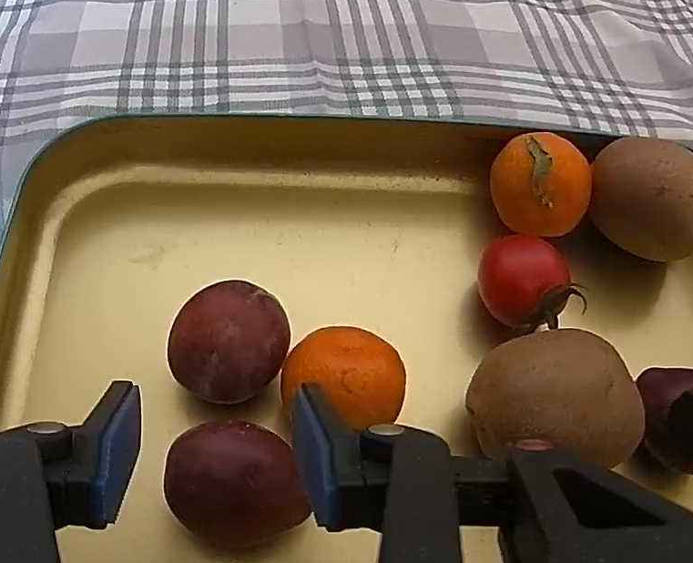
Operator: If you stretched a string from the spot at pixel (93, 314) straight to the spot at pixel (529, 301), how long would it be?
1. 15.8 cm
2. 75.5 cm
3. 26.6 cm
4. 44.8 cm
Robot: 1
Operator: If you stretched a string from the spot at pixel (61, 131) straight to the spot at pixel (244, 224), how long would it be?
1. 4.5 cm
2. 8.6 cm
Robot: 2
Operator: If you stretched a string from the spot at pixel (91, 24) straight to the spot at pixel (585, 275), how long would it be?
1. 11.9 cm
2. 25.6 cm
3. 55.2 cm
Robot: 2
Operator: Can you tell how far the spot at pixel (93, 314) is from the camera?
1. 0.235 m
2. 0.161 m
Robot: 1
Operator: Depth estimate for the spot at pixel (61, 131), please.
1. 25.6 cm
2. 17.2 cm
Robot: 1
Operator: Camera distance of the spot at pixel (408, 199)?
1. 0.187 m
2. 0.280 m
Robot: 2
